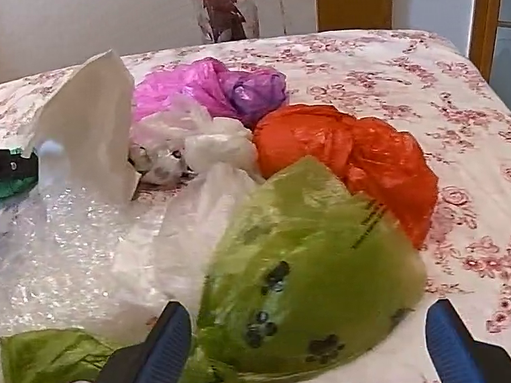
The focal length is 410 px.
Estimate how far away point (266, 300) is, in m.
0.154
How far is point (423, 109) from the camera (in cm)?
32.2
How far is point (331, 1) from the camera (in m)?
0.798
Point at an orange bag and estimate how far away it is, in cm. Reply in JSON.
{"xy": [377, 159], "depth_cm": 20.6}
